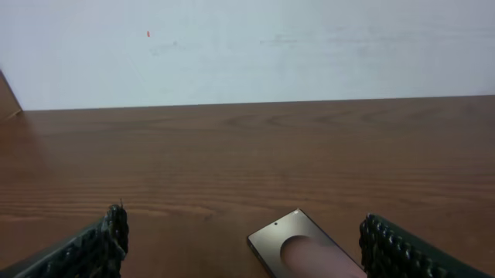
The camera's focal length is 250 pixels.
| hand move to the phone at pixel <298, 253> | 51 millimetres right, 149 millimetres down, 110 millimetres forward |
